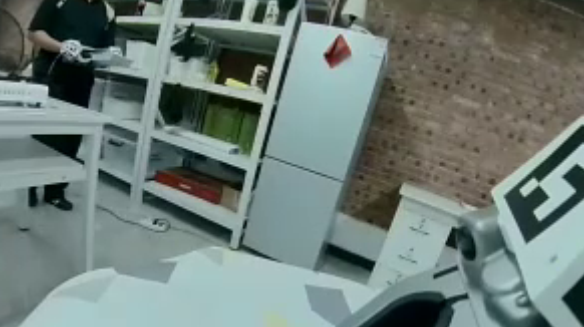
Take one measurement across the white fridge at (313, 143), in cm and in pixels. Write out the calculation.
Physical size ≈ 53.4 cm
Edges: (270, 131), (355, 156)
Apparent size = √((355 - 270)² + (156 - 131)²) = 89 px
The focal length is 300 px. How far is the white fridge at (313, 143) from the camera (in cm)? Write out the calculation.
Distance = focal length × physical size / apparent size = 300 × 53.4 / 89 = 180.0 cm
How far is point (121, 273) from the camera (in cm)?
32.0
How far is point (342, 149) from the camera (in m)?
1.698
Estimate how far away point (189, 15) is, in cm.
230.5
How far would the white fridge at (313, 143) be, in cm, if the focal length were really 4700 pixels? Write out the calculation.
Distance = focal length × physical size / apparent size = 4700 × 53.4 / 89 = 2820.0 cm
